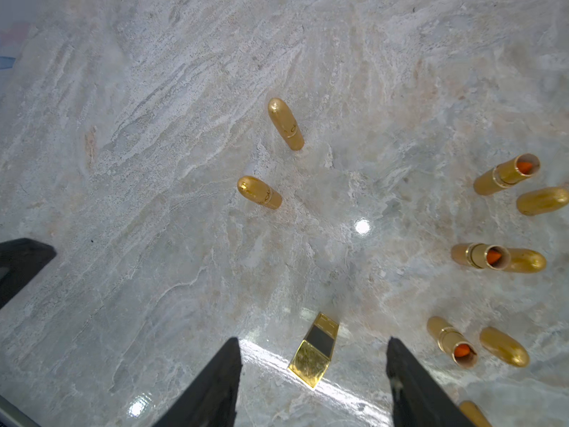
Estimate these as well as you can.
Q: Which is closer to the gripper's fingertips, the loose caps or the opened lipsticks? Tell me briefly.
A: Looks like the opened lipsticks.
